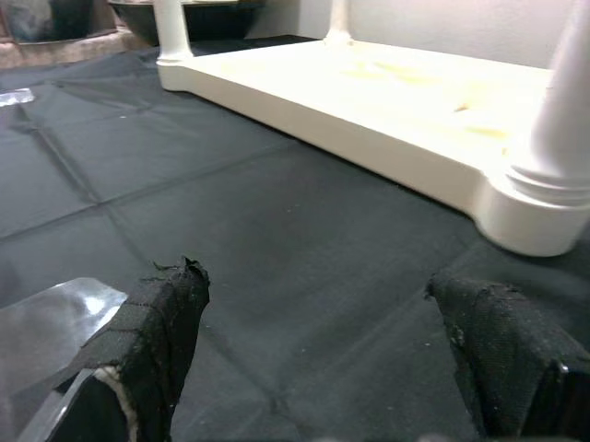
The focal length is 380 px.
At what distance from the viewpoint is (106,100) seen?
0.467 metres

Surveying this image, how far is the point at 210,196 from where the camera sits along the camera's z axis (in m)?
0.271

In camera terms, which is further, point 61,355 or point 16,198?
point 16,198

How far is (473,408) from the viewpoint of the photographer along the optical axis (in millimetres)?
83

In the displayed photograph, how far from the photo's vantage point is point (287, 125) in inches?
14.51

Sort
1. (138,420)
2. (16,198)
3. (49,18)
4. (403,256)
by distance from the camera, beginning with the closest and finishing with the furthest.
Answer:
(138,420)
(403,256)
(16,198)
(49,18)

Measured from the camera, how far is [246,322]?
0.173 metres

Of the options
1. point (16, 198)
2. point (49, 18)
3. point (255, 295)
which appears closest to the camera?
point (255, 295)

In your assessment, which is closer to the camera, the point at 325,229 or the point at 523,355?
the point at 523,355

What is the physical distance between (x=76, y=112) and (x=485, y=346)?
1.578 feet

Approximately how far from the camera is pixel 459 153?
25.8cm

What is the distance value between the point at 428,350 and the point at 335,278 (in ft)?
0.192

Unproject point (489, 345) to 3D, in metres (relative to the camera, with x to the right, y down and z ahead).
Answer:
(0.040, 0.026, 0.080)

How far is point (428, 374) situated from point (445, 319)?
0.062 metres

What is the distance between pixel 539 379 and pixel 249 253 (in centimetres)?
16.6

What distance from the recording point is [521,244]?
8.23 inches

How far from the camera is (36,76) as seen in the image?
58.0cm

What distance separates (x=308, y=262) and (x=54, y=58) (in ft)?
3.205

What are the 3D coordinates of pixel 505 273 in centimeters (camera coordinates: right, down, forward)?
(10.8, 2.7, 19.8)

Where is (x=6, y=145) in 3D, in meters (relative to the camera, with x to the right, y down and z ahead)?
(-0.271, -0.071, 0.347)

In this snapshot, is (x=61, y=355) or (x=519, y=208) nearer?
(x=61, y=355)

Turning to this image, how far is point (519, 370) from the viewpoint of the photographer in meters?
0.070
